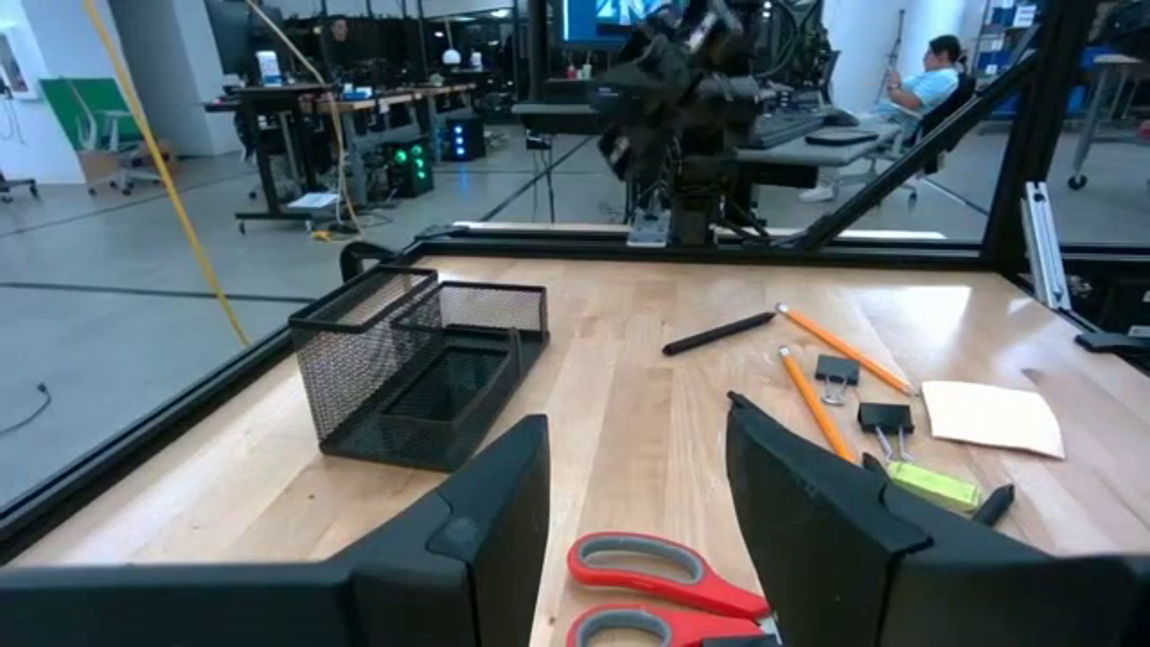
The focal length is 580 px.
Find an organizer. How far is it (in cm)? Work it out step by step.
Pixel: (421, 347)
Edges: (298, 350), (518, 383)
Size in the image = sqrt((518 - 298)^2 + (383 - 350)^2) = 222 px
Real size: about 15.4 cm
Distance from the camera = focal length * real size / size in the image = 580 * 15.4 / 222 = 40.2 cm
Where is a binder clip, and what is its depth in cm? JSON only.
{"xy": [836, 369], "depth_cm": 45.5}
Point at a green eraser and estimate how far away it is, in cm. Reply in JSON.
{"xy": [960, 495], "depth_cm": 33.0}
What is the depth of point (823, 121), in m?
1.165
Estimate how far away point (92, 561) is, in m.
0.304
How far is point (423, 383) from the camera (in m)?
0.414
